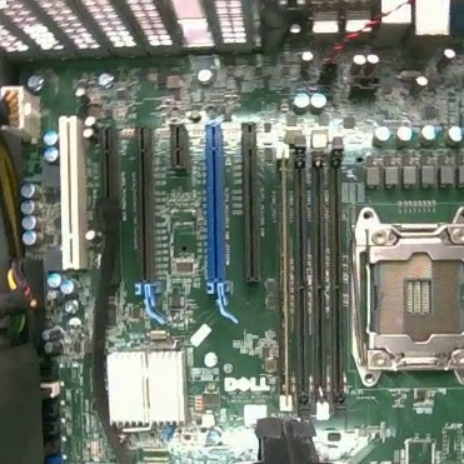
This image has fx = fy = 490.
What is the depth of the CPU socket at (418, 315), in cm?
28.0
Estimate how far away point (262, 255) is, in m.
0.29
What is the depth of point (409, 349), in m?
0.28
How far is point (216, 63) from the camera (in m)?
0.29
